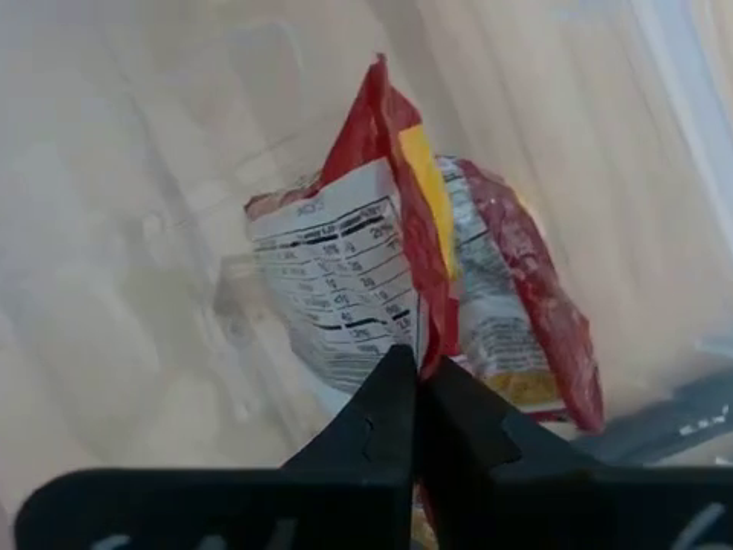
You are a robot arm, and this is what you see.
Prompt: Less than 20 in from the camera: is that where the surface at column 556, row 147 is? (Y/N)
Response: Y

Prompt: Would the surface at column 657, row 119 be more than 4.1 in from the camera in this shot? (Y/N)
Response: Y

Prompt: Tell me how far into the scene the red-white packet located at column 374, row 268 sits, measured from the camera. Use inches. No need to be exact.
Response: ~5 in

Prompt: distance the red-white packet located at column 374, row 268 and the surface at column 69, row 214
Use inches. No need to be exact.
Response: ~7 in

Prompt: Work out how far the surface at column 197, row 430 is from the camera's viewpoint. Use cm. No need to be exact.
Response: ~24 cm

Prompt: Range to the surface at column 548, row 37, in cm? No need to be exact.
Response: ~25 cm

